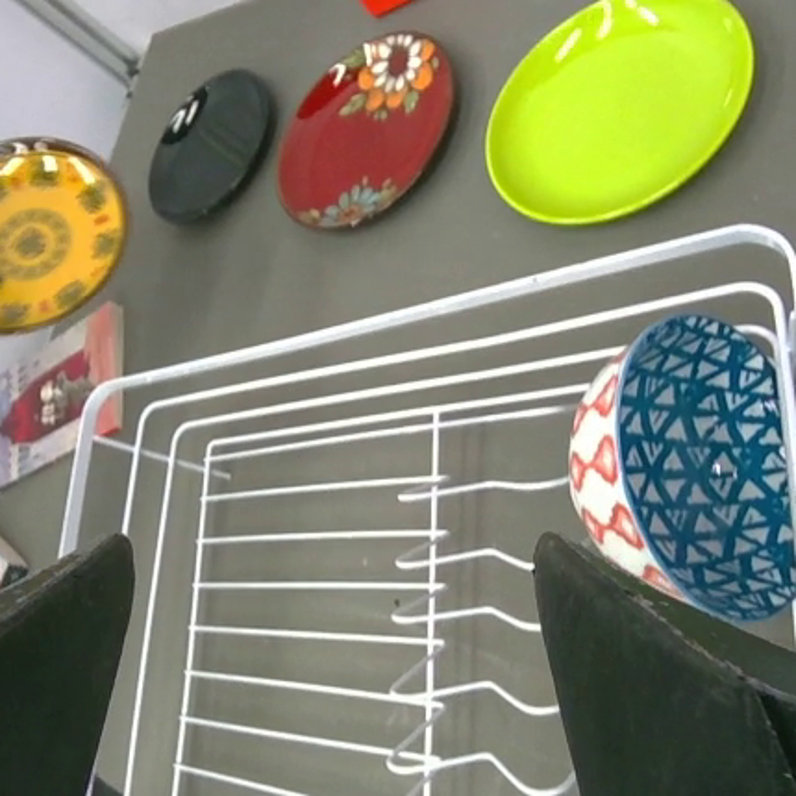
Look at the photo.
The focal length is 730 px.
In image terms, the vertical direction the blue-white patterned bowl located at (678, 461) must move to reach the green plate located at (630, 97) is up.
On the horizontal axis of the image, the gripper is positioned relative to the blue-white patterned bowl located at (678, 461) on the left.
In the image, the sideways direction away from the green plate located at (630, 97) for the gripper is left.
